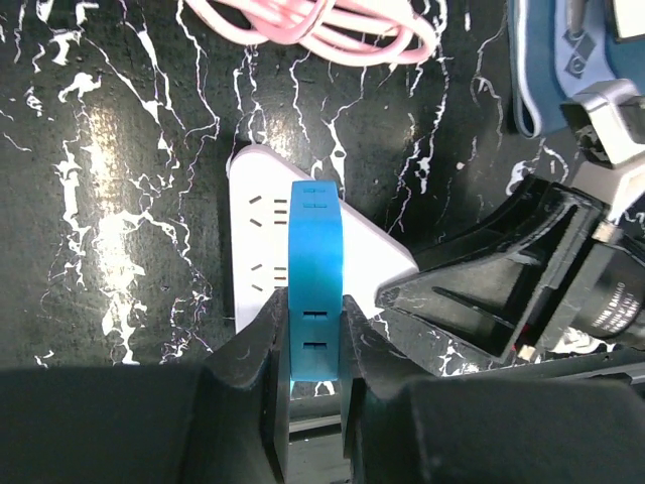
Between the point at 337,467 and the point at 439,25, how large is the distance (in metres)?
0.371

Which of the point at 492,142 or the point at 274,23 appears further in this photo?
the point at 492,142

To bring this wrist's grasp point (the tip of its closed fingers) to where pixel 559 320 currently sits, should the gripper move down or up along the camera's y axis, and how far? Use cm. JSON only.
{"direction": "down", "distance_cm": 2.1}

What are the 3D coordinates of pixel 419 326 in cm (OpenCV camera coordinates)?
(8.2, 6.9, 33.7)

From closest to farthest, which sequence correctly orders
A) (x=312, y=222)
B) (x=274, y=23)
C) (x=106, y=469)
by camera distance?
(x=106, y=469) → (x=312, y=222) → (x=274, y=23)

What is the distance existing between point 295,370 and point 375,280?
122 millimetres

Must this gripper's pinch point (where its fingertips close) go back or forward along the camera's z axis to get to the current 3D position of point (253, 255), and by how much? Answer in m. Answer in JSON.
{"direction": "forward", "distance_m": 0.085}

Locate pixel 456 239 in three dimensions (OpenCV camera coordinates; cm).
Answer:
(8.8, -0.4, 26.2)

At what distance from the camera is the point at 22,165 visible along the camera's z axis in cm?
21.0

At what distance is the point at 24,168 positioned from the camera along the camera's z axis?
211mm

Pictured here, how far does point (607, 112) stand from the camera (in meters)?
0.198

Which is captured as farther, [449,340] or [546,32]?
[449,340]

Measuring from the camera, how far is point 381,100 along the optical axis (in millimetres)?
258

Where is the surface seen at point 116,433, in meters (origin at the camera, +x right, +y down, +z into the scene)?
(-0.016, 0.015, 0.030)

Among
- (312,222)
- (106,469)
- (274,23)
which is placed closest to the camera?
(106,469)

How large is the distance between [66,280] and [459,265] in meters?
0.235

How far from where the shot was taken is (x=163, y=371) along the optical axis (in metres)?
0.034

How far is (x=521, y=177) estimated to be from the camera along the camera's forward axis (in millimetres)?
316

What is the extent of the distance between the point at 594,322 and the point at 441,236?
12.0 centimetres

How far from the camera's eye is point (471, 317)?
23.5cm

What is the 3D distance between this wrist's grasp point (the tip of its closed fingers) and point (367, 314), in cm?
11.4

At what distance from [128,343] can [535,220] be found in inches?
10.34

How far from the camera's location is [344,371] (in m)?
0.110

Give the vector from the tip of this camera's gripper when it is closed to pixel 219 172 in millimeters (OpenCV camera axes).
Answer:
(-63, -64, 93)

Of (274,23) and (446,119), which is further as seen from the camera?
(446,119)

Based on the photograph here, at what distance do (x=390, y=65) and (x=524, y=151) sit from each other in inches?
5.31

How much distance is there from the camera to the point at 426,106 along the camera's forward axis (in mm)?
270
